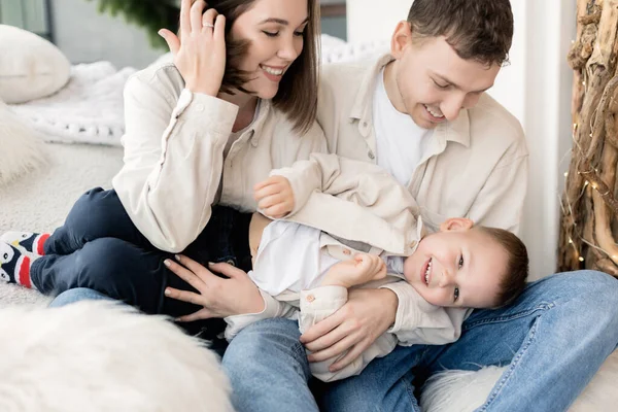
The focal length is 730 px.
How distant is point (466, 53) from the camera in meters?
1.28

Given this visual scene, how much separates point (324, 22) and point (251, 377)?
1.84 metres

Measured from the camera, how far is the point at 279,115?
4.83ft

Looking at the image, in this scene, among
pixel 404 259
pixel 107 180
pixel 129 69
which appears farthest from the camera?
pixel 129 69

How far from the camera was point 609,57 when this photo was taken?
1623mm

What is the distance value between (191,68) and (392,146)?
45 centimetres

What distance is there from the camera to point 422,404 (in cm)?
135

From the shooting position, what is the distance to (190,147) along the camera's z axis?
4.05 ft

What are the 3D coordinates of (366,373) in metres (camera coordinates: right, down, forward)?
(0.10, 0.30, 1.31)

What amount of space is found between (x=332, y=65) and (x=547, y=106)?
25.3 inches

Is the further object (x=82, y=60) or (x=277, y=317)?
(x=82, y=60)

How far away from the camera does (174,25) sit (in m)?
2.67

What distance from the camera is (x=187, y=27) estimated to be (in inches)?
51.4

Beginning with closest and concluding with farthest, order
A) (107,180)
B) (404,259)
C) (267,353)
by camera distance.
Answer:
(267,353) → (404,259) → (107,180)

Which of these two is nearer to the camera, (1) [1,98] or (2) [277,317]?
(2) [277,317]

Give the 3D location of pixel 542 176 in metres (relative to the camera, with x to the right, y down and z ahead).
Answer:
(0.62, -0.08, 1.94)

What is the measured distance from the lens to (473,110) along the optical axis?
151 cm

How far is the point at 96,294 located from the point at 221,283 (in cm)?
22

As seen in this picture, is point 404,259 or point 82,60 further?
point 82,60

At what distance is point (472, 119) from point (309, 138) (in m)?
0.34

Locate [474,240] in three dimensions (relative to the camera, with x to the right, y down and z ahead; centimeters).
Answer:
(30, 6, 131)

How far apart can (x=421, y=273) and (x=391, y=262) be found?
0.08 metres

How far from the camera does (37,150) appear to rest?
5.77ft
